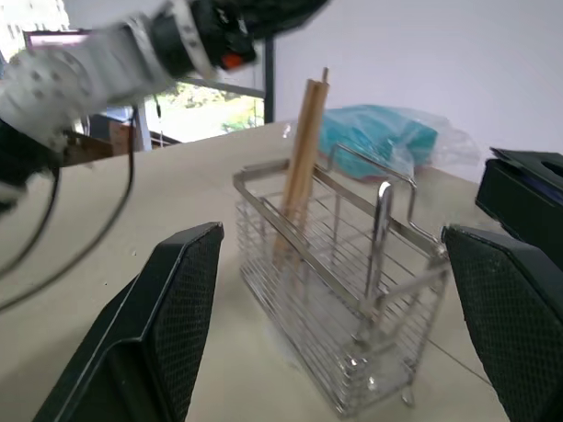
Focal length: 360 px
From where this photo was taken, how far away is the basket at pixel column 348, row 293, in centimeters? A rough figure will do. Close to 21 cm.
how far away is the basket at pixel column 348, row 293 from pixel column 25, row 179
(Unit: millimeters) They're about 241 mm apart.
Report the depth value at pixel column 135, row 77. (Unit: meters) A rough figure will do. That's 0.25 m.
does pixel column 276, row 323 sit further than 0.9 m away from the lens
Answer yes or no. No.
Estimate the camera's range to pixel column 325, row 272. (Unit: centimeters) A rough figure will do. 22 cm or so.
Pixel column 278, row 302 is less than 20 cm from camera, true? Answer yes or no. No.
